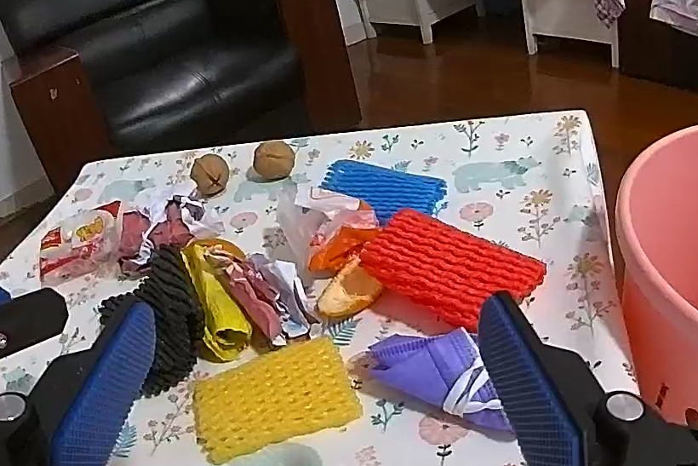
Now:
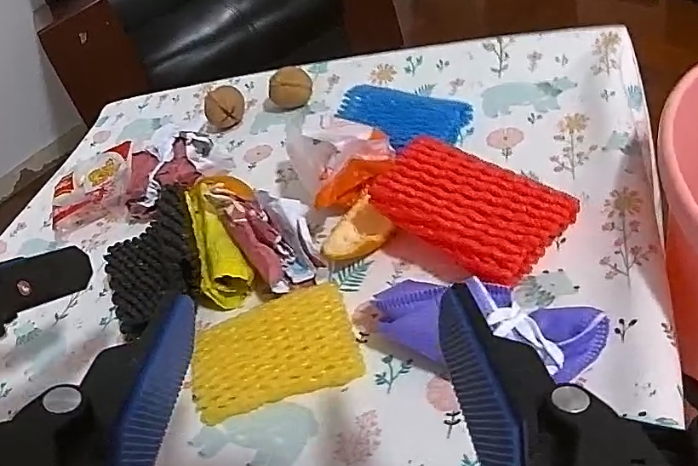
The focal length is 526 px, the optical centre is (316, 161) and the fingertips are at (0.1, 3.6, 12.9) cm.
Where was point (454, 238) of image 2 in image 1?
[438, 297]
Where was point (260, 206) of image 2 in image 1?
[256, 267]
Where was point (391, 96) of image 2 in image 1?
[370, 171]
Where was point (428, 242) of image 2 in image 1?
[413, 301]
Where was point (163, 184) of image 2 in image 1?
[156, 243]
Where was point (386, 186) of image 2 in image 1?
[376, 251]
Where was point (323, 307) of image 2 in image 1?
[320, 358]
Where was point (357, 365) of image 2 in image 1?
[354, 407]
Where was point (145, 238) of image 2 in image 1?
[139, 293]
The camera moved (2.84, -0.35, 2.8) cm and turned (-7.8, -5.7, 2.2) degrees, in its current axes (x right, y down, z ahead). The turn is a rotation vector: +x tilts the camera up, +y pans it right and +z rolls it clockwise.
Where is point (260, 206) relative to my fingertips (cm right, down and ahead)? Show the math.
Same point in image 1: (256, 267)
Lens distortion: small
Without the rotation = (256, 267) rotated by (7.8, 5.7, -2.2) degrees = (312, 195)
Disparity in x = 312 - 260 = 52 px
Pixels from centre = 312 - 316 = -4 px
Depth = (focal length * move right - pixels from centre * move ahead) / disparity = (526 * 2.84 - (-4) * 2.8) / 52 = (1493.84 - (-11.2)) / 52 = 1505.04 / 52 = 28.9 cm
Right of the camera = (x - centre x) * depth / focal length = (260 - 316) * 28.9 / 526 = -3.1 cm
Down from the camera = (y - centre y) * depth / focal length = (206 - 161) * 28.9 / 526 = 2.5 cm
From the fingertips = (right, down, depth) - fingertips = (-3.1, 2.5, 28.9) - (0.1, 3.6, 12.9) = (-3.2, -1.1, 16.0) cm
Is that point where the fingertips would close? no
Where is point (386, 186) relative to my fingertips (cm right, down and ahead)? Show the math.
Same point in image 1: (376, 251)
Lens distortion: small
Without the rotation = (376, 251) rotated by (7.8, 5.7, -2.2) degrees = (431, 176)
Disparity in x = 431 - 386 = 45 px
Pixels from centre = 431 - 316 = 115 px
Depth = (focal length * move right - pixels from centre * move ahead) / disparity = (526 * 2.84 - 115 * 2.8) / 45 = (1493.84 - 322) / 45 = 1171.84 / 45 = 26.0 cm
Right of the camera = (x - centre x) * depth / focal length = (386 - 316) * 26.0 / 526 = 3.5 cm
Down from the camera = (y - centre y) * depth / focal length = (186 - 161) * 26.0 / 526 = 1.2 cm
From the fingertips = (right, down, depth) - fingertips = (3.5, 1.2, 26.0) - (0.1, 3.6, 12.9) = (3.4, -2.4, 13.1) cm
Is that point where the fingertips would close? no
